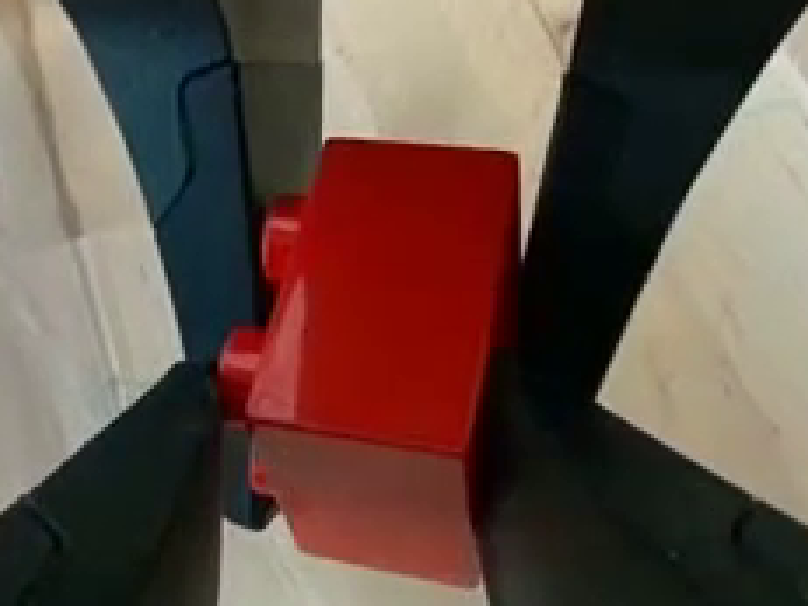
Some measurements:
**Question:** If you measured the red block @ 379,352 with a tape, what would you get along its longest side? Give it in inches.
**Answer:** Probably 1.7in.

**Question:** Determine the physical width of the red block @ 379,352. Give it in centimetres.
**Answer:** It's about 2.3cm across.

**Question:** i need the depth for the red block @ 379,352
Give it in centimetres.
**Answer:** I'd estimate 9.6cm.

